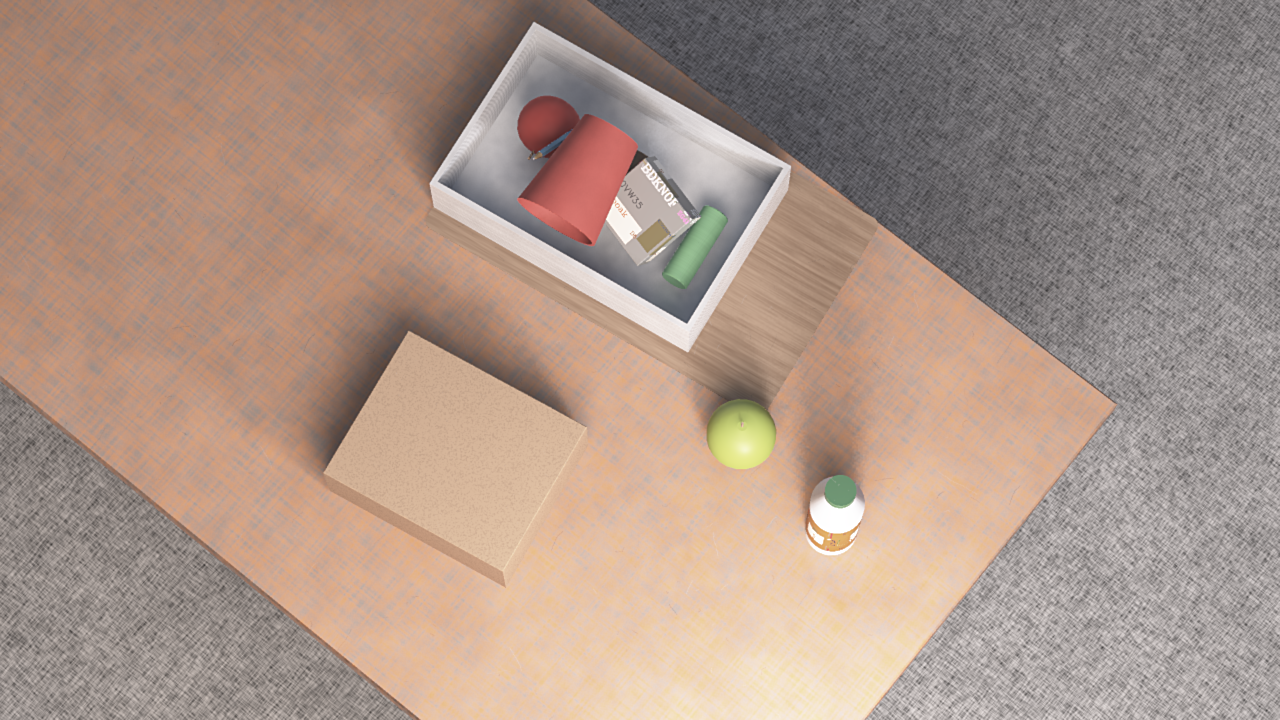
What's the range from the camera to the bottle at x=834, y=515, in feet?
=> 11
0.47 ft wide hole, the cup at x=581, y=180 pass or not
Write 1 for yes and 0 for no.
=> 1
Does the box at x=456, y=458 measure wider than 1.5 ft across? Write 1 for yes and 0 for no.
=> 0
